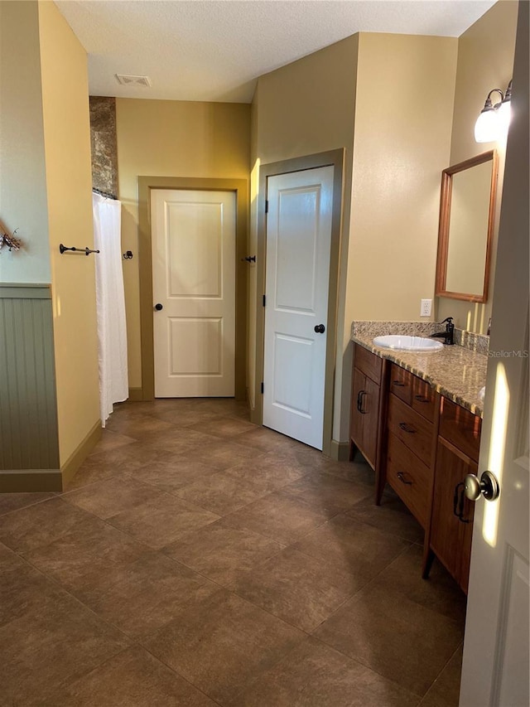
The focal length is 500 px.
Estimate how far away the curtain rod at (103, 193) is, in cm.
423.0
